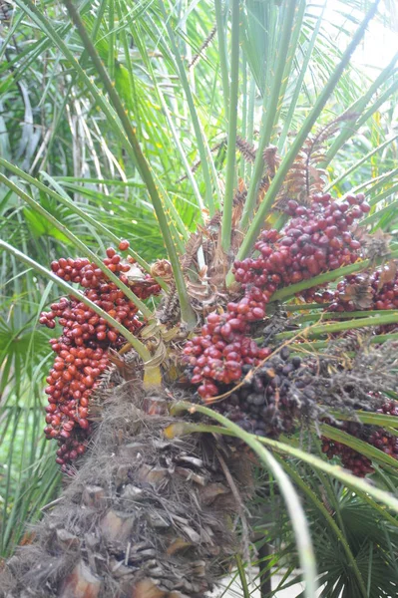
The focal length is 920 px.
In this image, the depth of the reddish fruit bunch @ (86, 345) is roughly 117.4 centimeters.
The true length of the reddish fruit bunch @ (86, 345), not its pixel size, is 28.0 centimeters.
